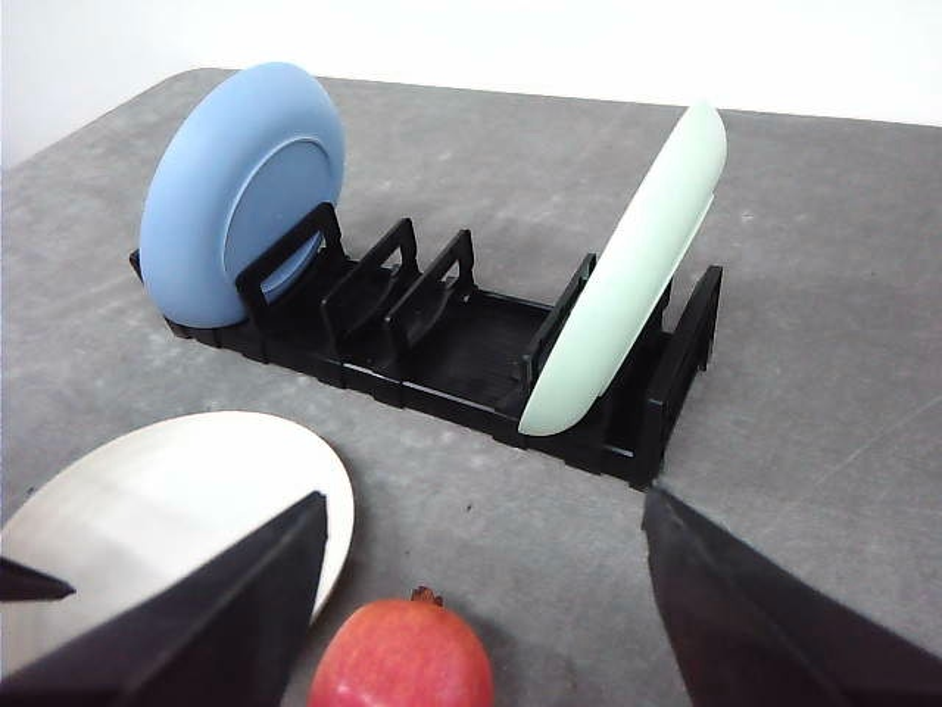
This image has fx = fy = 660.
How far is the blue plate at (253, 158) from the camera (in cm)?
44.3
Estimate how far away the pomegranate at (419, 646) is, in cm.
27.0
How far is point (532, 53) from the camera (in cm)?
75.0
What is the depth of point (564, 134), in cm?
69.5
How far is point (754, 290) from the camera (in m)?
0.492
